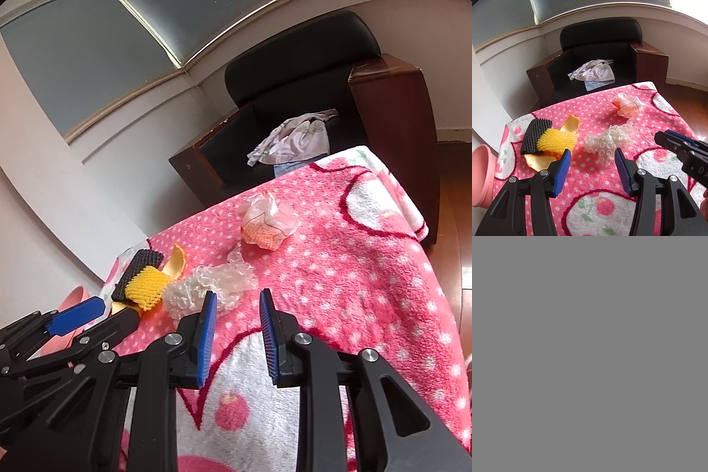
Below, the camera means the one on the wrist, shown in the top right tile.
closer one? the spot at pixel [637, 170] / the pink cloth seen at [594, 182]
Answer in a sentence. It looks like the spot at pixel [637, 170] is nearer.
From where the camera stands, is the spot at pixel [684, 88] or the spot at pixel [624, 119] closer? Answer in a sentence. It looks like the spot at pixel [624, 119] is nearer.
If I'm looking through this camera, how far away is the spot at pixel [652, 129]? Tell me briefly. About 0.217 m.
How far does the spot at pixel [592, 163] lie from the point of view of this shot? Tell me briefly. Around 0.194 m.
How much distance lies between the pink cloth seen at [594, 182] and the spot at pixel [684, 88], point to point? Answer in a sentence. It comes to 1.611 m.
